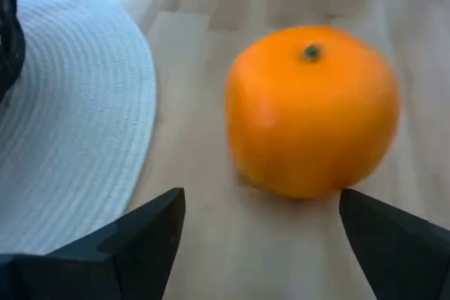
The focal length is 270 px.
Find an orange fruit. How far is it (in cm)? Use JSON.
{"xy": [313, 99], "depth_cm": 9.7}
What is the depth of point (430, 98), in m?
0.171
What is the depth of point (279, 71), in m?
0.105
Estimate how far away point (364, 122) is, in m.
0.098
